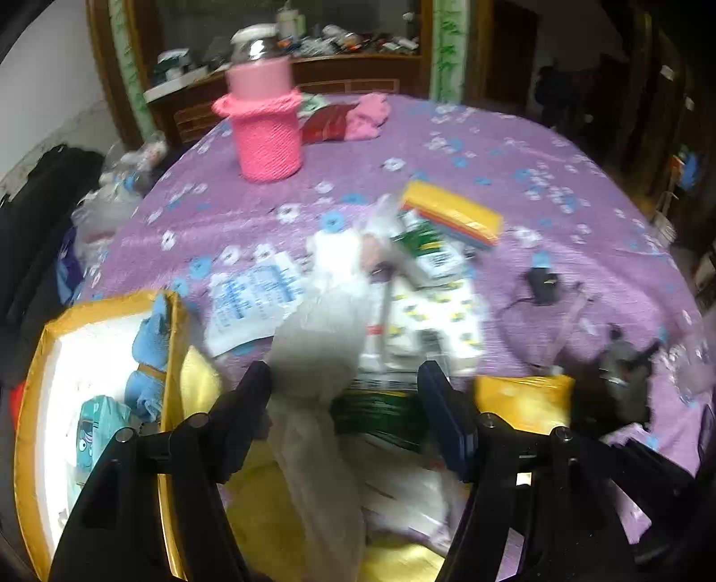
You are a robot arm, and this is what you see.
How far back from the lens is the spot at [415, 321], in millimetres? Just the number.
152
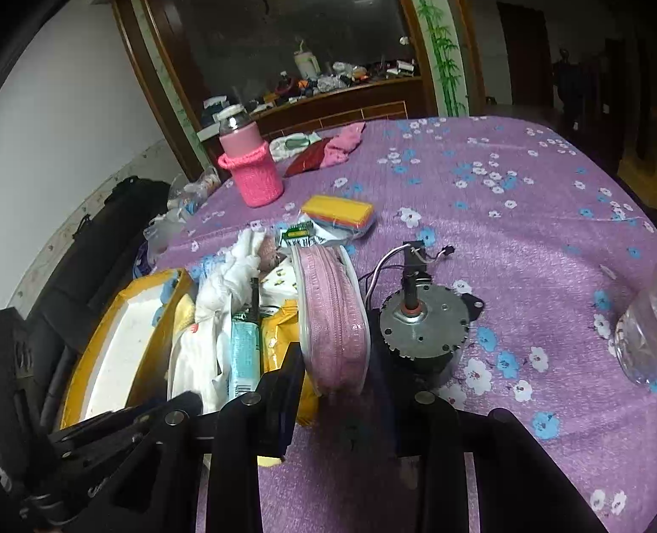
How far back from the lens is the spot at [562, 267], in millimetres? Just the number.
204
